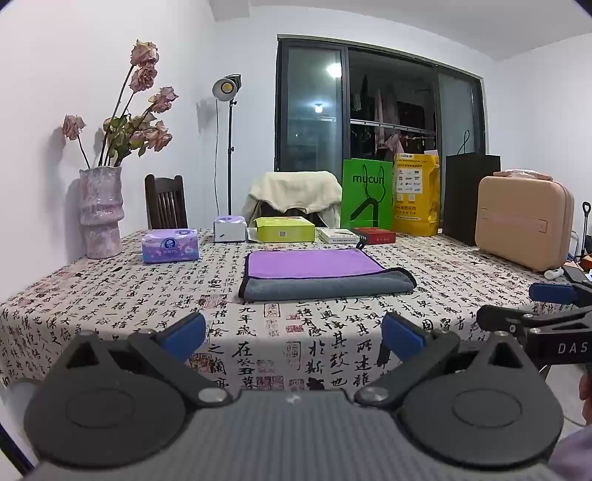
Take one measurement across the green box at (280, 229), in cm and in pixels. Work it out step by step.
Actual size ~ 17.1 cm
Edge pixels: (256, 230), (314, 229)
Size in pixels = sqrt((314 - 256)**2 + (230 - 229)**2) = 58 px
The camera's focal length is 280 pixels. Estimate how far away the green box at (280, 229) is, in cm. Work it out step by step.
Depth = focal length * actual size / size in pixels = 280 * 17.1 / 58 = 82.6 cm
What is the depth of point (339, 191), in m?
1.767
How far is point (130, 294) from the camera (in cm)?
40.4
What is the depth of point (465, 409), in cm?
4.6
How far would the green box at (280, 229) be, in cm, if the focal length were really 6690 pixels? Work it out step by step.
Depth = focal length * actual size / size in pixels = 6690 * 17.1 / 58 = 1972.4 cm
